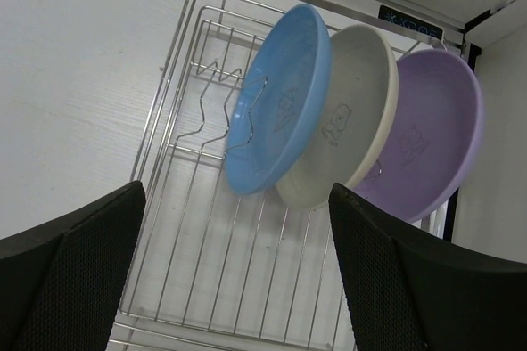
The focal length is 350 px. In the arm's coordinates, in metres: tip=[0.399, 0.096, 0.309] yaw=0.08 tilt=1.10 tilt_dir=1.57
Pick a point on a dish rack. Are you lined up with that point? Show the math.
Dish rack: at (234, 280)
Where the gripper would land if lowered straight down: (205, 212)
Gap right in the image ~ 0.039 m
Gap up in the image ~ -0.080 m
Image right, in the arm's axes = (cos(yaw), sin(yaw)) = (cos(0.08), sin(0.08)) = (0.997, 0.080)
Image up, in the arm's axes = (-sin(yaw), cos(yaw)) = (-0.080, 0.997)
Move = gap right * image right + gap up * image up = 0.039 * (0.997, 0.080) + (-0.080) * (-0.080, 0.997) = (0.045, -0.077) m
Goal = tip + move = (0.399, 0.096) + (0.045, -0.077) = (0.444, 0.019) m
Length of the move = sqrt(0.045**2 + (-0.077)**2) = 0.089 m
Lined up (within 0.02 m)? 0.089 >= 0.02, so no
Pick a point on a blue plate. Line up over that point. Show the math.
Blue plate: at (281, 100)
Where the gripper would land if lowered straight down: (205, 212)
Gap right in the image ~ 0.073 m
Gap up in the image ~ 0.118 m
Image right, in the arm's axes = (cos(yaw), sin(yaw)) = (cos(0.08), sin(0.08)) = (0.997, 0.080)
Image up, in the arm's axes = (-sin(yaw), cos(yaw)) = (-0.080, 0.997)
Move = gap right * image right + gap up * image up = 0.073 * (0.997, 0.080) + 0.118 * (-0.080, 0.997) = (0.063, 0.123) m
Goal = tip + move = (0.399, 0.096) + (0.063, 0.123) = (0.462, 0.219) m
Length of the move = sqrt(0.063**2 + 0.123**2) = 0.138 m
Lined up before moving (within 0.02 m)? 0.138 >= 0.02, so no
